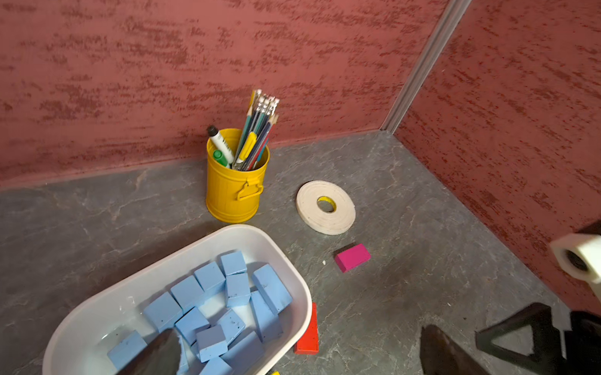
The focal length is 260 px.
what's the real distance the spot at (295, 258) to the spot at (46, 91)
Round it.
~40 cm
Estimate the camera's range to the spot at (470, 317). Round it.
Somewhere near 44 cm.
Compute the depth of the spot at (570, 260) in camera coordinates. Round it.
Maybe 22 cm.
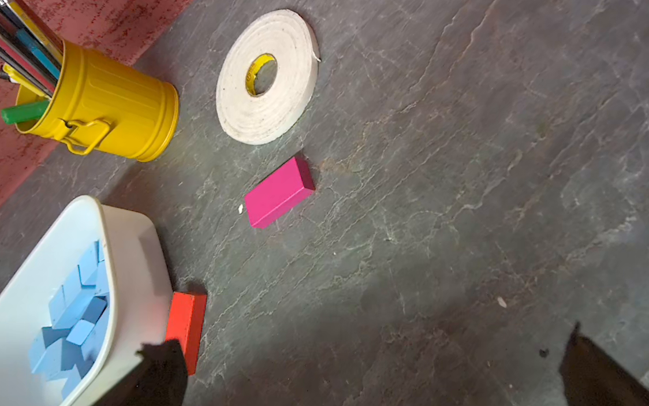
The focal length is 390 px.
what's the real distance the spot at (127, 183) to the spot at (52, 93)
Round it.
~13 cm
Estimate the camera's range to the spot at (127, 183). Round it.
Somewhere near 49 cm.
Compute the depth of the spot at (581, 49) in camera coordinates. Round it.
Maybe 21 cm.
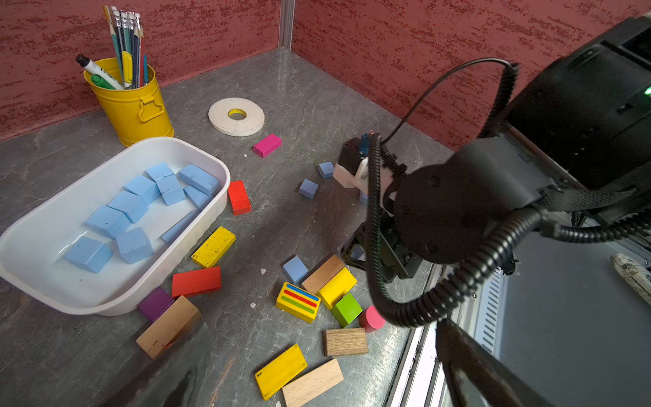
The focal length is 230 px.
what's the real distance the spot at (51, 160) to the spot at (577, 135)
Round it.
~66 cm
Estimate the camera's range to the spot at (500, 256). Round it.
Somewhere near 10 cm.
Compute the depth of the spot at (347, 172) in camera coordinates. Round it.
Maybe 26 cm.
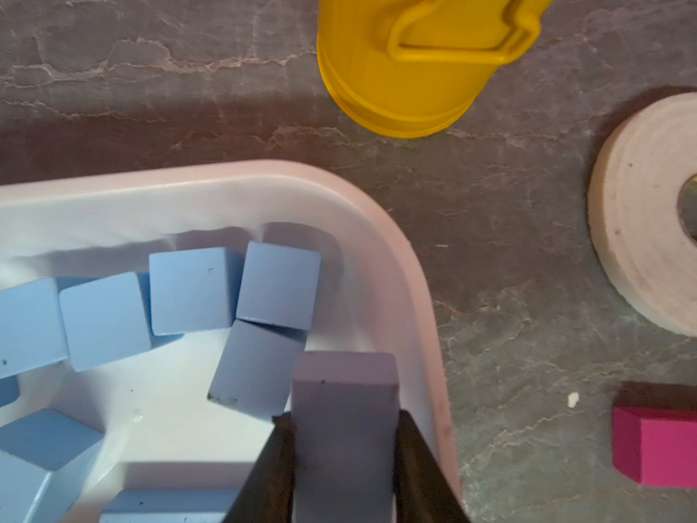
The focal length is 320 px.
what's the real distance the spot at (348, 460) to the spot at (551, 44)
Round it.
~22 cm
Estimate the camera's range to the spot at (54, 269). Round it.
Somewhere near 14 cm.
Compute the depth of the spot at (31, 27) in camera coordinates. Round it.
Maybe 16 cm.
